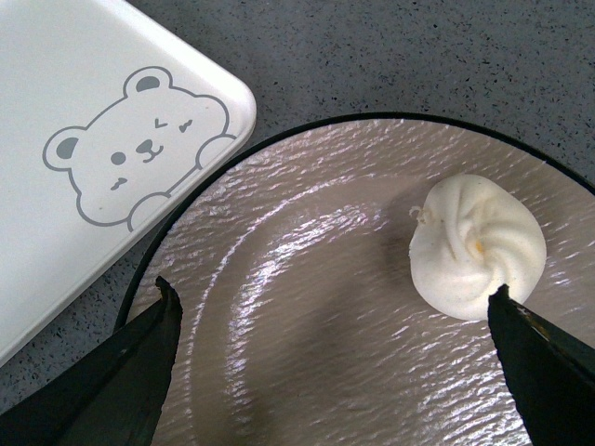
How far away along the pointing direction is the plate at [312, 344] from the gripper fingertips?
3.7 cm ahead.

